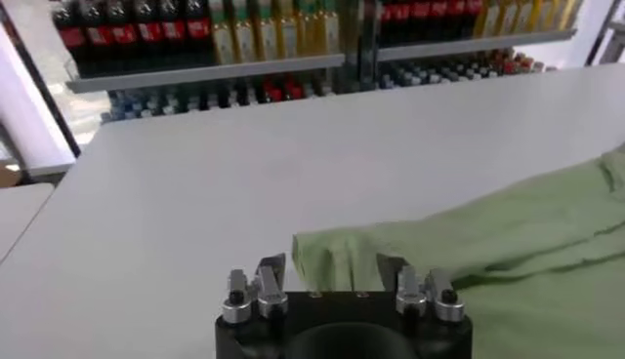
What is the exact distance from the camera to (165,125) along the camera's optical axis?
571mm

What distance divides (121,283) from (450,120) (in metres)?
0.536

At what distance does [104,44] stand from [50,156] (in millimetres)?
1149

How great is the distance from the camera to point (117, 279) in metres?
0.313

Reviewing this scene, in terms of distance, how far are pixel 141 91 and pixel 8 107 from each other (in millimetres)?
879

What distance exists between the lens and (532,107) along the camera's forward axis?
0.596 meters

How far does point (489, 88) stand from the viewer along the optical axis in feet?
2.200

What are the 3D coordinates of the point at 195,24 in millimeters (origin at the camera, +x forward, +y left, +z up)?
(982, 369, 486)

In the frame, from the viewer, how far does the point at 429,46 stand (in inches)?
46.29

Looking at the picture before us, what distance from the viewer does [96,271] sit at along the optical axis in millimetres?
321

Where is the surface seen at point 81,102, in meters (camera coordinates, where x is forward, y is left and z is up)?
(1.490, 1.098, 0.373)

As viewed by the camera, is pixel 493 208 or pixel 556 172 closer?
pixel 493 208

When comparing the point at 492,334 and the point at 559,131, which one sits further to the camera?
the point at 559,131

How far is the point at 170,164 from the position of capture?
47.3 centimetres

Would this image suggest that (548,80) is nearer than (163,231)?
No

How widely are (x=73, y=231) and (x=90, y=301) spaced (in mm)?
114

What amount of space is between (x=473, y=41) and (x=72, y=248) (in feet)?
4.450

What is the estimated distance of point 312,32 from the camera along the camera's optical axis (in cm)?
108.3

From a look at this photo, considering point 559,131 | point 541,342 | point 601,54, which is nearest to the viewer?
point 541,342

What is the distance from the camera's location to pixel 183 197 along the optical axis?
1.352 ft

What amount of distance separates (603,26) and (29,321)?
5.803 feet

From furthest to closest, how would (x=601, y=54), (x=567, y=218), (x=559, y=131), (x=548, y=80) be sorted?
(x=601, y=54), (x=548, y=80), (x=559, y=131), (x=567, y=218)

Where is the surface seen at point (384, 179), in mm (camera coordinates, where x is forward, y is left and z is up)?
(432, -93, 3)
